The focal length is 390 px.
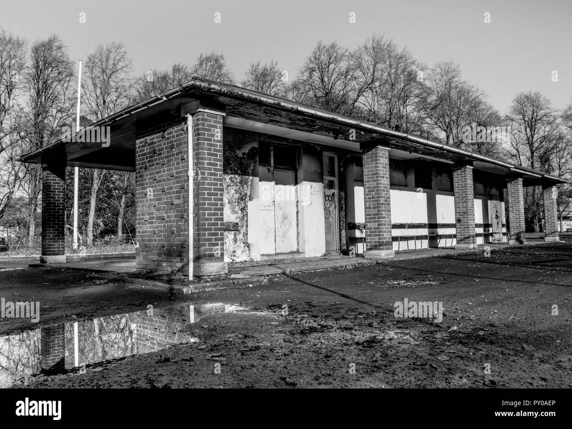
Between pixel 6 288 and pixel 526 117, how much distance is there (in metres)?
44.6

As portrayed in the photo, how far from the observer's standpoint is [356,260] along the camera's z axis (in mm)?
10947

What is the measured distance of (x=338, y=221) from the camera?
532 inches

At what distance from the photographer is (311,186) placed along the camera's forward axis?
40.9ft

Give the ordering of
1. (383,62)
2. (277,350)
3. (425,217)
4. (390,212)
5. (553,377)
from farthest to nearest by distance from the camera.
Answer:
1. (383,62)
2. (425,217)
3. (390,212)
4. (277,350)
5. (553,377)

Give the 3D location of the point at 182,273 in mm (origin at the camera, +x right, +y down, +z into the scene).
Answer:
(-1965, 1113, 7482)

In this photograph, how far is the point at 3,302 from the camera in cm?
571

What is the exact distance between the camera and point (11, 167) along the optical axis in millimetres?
23295

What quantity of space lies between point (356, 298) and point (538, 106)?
42.2 meters

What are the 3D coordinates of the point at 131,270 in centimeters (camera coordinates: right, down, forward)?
(-352, 128, 900)

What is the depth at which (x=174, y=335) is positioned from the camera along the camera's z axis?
3.78 metres

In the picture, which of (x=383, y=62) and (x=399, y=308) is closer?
(x=399, y=308)

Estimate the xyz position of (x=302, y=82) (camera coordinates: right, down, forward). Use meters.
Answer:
(1.40, -10.92, 32.78)

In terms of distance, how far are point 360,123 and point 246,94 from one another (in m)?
3.79

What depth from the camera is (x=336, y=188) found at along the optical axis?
1341 cm

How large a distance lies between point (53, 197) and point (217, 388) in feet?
39.4

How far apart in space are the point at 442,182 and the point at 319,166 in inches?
313

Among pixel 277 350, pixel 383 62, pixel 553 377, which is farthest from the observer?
pixel 383 62

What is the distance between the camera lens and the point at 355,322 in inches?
166

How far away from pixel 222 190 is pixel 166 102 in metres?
1.97

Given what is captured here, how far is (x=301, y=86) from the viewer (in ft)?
108

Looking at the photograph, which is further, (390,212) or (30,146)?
(30,146)

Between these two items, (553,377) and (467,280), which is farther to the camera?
(467,280)
